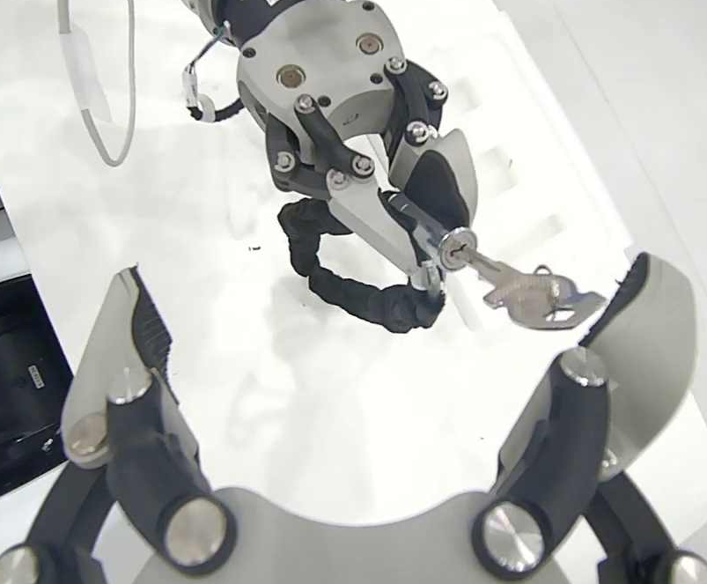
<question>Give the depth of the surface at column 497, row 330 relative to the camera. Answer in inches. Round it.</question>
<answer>The surface at column 497, row 330 sits about 19 inches away.</answer>
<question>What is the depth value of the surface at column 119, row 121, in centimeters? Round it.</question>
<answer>The camera is 43 centimeters from the surface at column 119, row 121.</answer>
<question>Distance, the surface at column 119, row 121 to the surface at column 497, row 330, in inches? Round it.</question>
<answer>18 inches or so.</answer>
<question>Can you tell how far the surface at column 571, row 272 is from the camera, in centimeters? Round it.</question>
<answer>45 centimeters or so.</answer>
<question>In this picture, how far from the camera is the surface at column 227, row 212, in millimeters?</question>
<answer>441 millimeters, roughly.</answer>
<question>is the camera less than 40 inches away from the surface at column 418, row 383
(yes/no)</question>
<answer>yes</answer>
